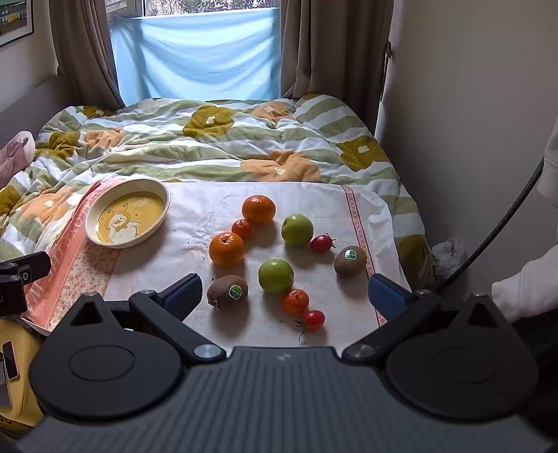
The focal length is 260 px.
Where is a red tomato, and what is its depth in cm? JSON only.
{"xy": [313, 318], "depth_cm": 33.2}
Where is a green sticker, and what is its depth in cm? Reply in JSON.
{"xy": [235, 291], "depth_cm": 34.5}
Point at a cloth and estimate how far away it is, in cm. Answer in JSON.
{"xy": [334, 41], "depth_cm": 112.2}
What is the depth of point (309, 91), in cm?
129.9
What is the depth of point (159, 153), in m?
0.962
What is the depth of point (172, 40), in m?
1.272
